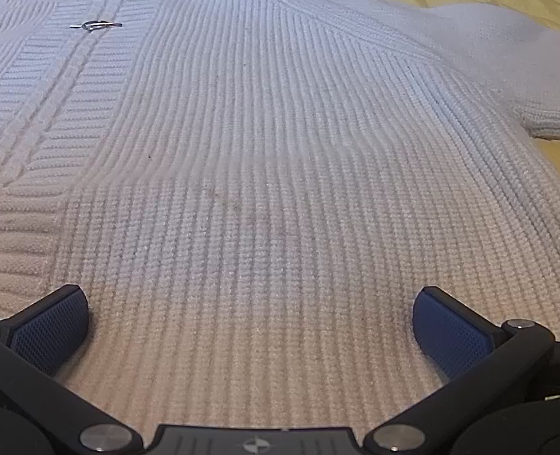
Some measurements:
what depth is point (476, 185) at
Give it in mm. Estimated at 179 mm.
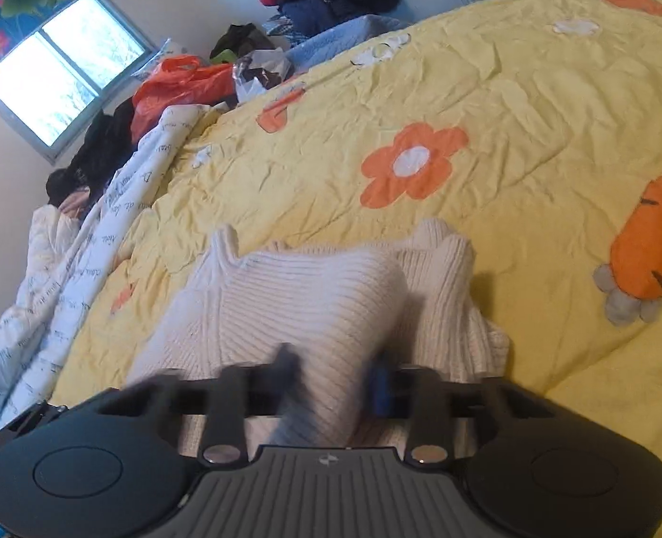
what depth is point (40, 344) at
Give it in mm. Estimated at 520 mm.
